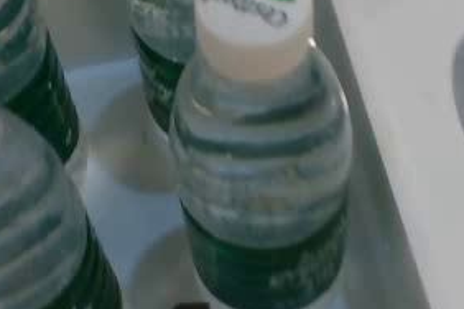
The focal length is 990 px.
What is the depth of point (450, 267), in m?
0.345
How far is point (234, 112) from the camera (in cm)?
28.3
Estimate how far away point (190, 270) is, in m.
0.432
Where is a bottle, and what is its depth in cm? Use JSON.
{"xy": [262, 124], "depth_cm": 28.6}
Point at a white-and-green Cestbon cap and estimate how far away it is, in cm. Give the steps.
Pixel: (254, 9)
Opposite edges: (196, 18), (311, 18)
Apparent span = 311 - 196 = 115 px
Physical span ≈ 3.0 cm
Distance from the camera = focal length × physical span / apparent span = 990 × 3.0 / 115 = 25.8 cm
